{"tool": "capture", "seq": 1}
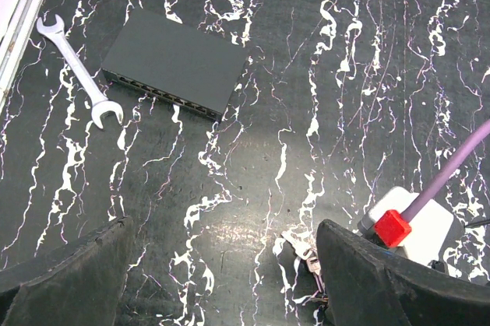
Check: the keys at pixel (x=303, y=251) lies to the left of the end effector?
Nope.

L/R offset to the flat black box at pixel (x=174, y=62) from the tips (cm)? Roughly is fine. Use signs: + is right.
-6

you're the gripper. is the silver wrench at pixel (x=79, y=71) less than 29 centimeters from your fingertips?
Nope.

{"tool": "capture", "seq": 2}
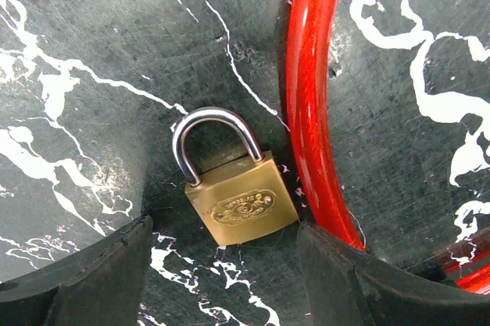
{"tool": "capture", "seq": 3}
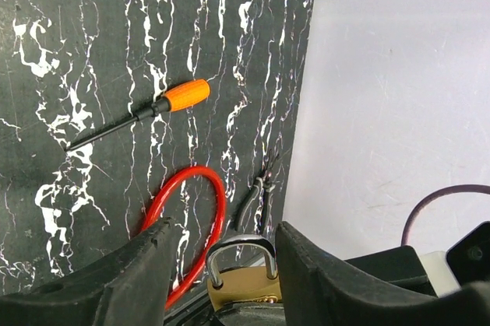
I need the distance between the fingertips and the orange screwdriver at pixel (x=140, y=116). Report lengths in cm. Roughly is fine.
24

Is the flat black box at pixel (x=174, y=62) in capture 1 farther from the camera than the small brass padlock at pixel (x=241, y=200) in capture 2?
Yep.

